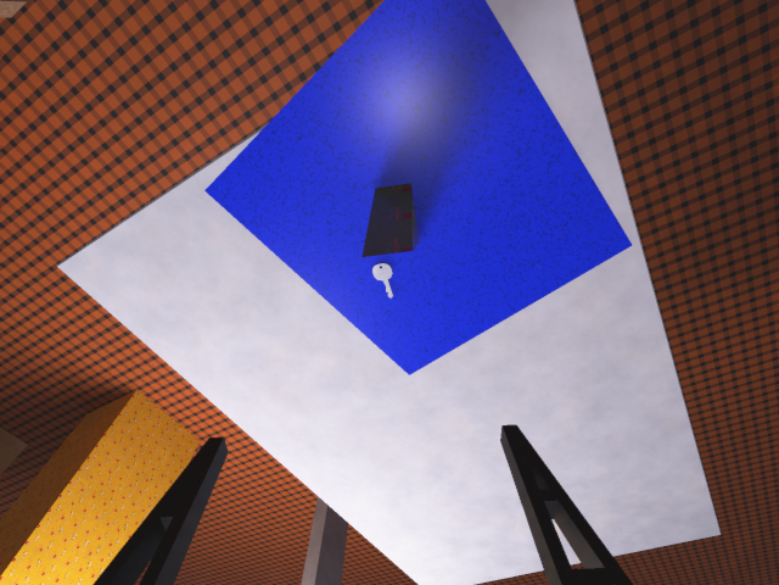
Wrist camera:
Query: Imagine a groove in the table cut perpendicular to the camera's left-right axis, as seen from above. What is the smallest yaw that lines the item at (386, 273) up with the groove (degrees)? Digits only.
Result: 18
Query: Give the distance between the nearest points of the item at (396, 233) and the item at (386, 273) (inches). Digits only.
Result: 0.9
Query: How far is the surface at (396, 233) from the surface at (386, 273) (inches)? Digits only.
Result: 7.2
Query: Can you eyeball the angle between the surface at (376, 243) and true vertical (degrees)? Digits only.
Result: 0
